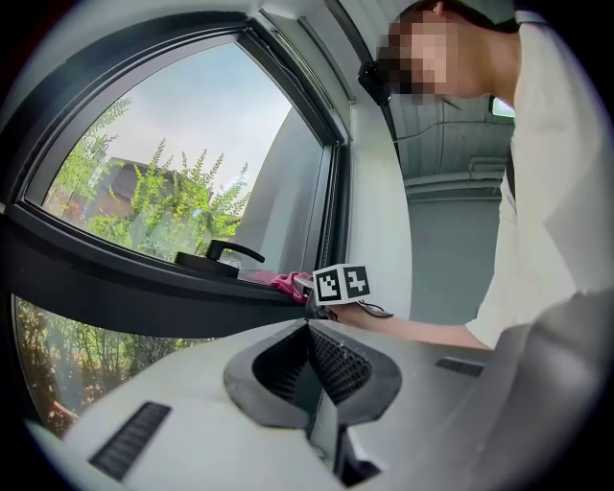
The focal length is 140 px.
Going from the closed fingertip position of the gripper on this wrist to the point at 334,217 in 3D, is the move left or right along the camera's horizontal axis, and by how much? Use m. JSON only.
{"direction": "right", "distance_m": 0.101}

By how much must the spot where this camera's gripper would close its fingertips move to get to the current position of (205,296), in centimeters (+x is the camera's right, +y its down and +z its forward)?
(-15.9, 2.0, 7.7)

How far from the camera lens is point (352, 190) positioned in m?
0.594

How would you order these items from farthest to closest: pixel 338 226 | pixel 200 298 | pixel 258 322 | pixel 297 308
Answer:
pixel 338 226, pixel 297 308, pixel 258 322, pixel 200 298

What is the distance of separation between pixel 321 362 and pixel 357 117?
1.207 metres

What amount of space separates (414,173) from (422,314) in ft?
5.877

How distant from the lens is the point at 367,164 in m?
0.588

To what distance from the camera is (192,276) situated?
175 millimetres

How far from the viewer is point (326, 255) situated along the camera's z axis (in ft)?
1.601

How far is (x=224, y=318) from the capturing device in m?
0.212

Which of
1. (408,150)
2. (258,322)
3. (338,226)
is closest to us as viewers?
(258,322)

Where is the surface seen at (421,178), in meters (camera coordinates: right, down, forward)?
(1.479, -0.886, 1.456)

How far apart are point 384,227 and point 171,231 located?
604mm

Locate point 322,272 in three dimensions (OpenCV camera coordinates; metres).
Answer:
(0.030, 0.045, 0.255)

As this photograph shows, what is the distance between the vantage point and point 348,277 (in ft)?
0.743

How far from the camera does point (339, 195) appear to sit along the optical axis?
0.575 m

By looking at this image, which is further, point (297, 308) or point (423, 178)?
point (423, 178)

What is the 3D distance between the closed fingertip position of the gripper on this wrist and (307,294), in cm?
21.2

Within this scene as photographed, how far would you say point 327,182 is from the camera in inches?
22.91

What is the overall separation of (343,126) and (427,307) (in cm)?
202.9

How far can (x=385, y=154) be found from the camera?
549 millimetres

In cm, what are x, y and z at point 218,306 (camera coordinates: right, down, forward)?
(-14.2, 9.5, 20.4)

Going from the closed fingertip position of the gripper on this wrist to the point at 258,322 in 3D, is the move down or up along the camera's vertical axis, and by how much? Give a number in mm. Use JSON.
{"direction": "down", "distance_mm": 100}

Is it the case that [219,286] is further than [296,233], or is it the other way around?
[296,233]

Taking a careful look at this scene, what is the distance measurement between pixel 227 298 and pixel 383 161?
0.746m

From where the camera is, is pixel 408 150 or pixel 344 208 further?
pixel 408 150

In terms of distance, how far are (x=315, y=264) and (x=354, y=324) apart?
270mm
